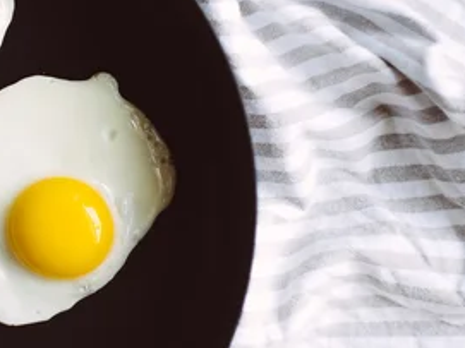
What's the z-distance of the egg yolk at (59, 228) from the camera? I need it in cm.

About 51.6cm

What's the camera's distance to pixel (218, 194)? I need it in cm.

About 52.7cm

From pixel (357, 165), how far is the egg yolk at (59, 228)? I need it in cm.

About 11.8cm

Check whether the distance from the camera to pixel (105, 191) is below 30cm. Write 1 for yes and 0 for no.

0

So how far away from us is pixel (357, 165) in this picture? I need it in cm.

About 54.2cm

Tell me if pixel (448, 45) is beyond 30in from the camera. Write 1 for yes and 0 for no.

0

